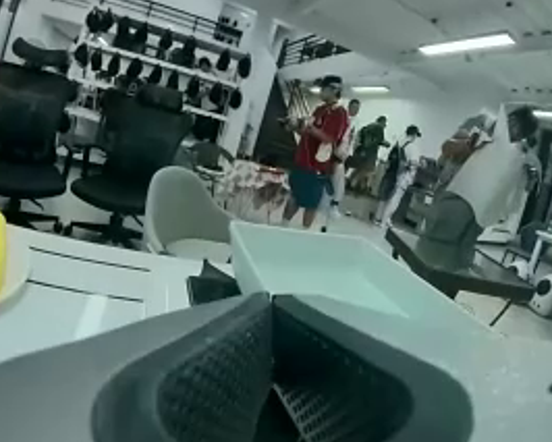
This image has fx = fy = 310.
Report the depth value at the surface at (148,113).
Somewhere near 1785 mm.

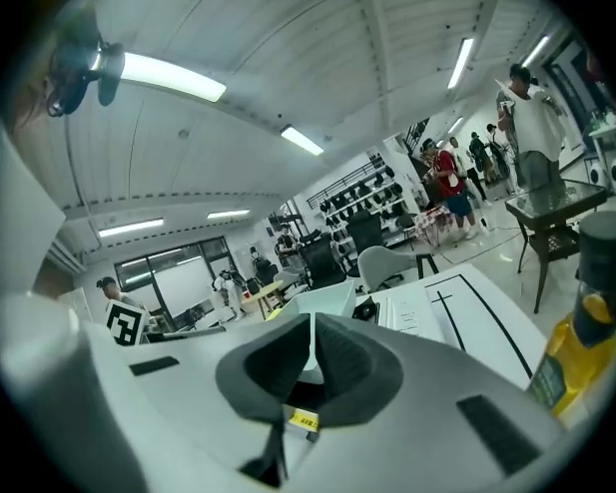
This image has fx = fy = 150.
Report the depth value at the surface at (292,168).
Somewhere near 3273 mm.

